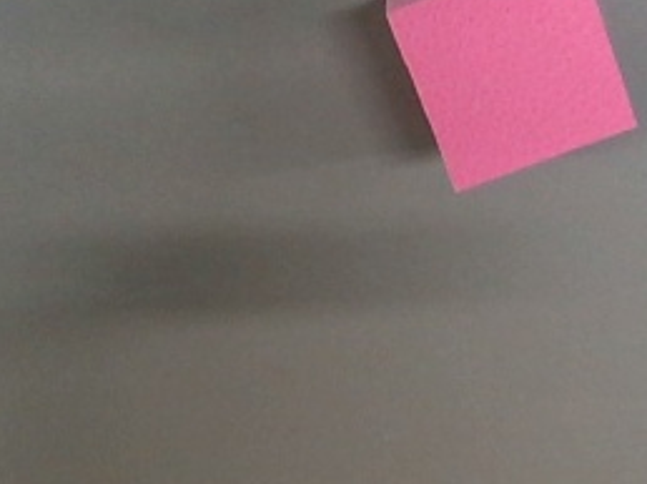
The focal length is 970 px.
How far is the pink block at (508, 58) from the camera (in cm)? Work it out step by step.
Actual size ≈ 5.9 cm
Opposite edges: (417, 92), (603, 24)
Size in pixels = √((603 - 417)² + (92 - 24)²) = 198 px
Depth = focal length · actual size / size in pixels = 970 · 5.9 / 198 = 28.9 cm
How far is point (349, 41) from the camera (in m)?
0.346
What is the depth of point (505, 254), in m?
0.374
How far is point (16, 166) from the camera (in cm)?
36.9
